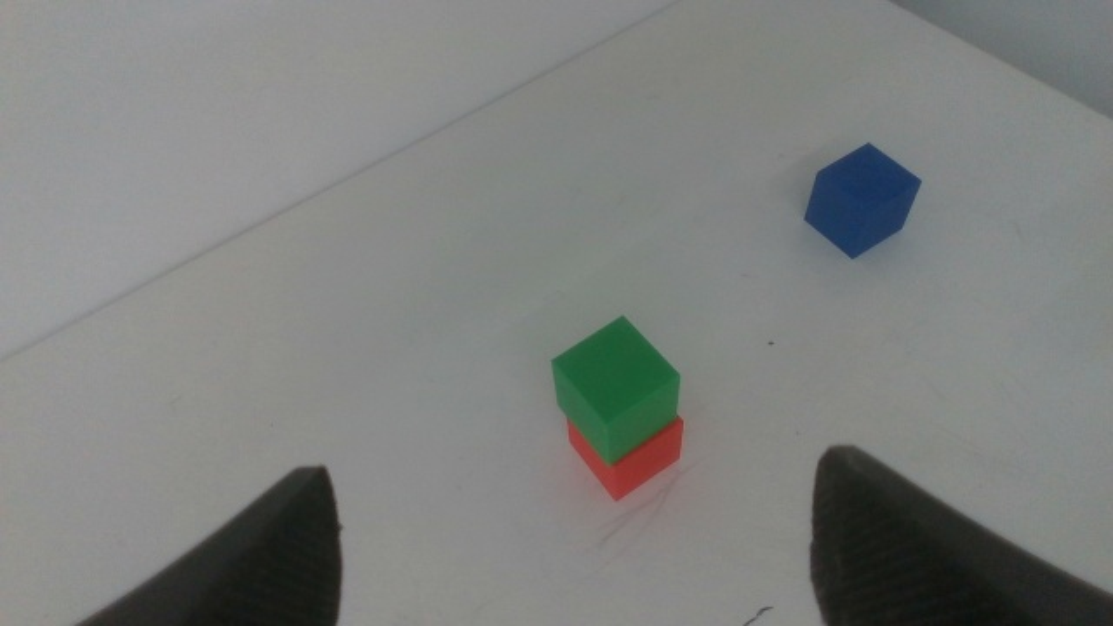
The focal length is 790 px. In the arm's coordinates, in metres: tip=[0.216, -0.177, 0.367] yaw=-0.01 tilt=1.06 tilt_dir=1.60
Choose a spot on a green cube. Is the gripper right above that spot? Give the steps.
Green cube: pixel (616, 385)
Where the gripper would land: below the picture
Error right in the picture: about 0.006 m
Error up in the picture: about 0.175 m
Picture right, in the arm's axes = (cos(yaw), sin(yaw)) = (cos(-0.01), sin(-0.01)) = (1.000, -0.010)
Picture up, in the arm's axes = (-sin(yaw), cos(yaw)) = (0.010, 1.000)
Move = error right * picture right + error up * picture up = 0.006 * (1.000, -0.010) + 0.175 * (0.010, 1.000) = (0.008, 0.175) m
Goal = tip + move = (0.216, -0.177) + (0.008, 0.175) = (0.224, -0.002) m
Length of the move = sqrt(0.008^2 + 0.175^2) = 0.175 m
Lined up (within 0.02 m)? 0.175 >= 0.02, so no
